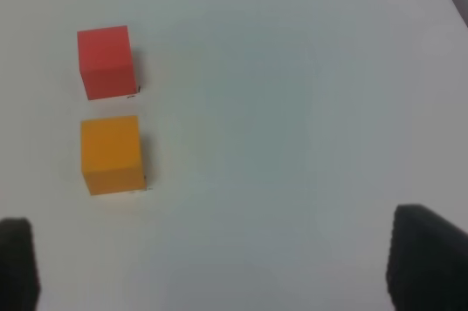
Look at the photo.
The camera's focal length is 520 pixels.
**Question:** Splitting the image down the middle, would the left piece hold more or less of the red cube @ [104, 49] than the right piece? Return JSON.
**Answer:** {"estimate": "more"}

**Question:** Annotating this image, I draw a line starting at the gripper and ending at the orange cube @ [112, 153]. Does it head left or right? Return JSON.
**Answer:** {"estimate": "left"}

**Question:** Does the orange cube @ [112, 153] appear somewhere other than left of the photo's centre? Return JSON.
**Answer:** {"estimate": "no"}

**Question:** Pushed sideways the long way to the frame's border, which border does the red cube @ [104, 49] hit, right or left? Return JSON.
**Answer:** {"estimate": "right"}

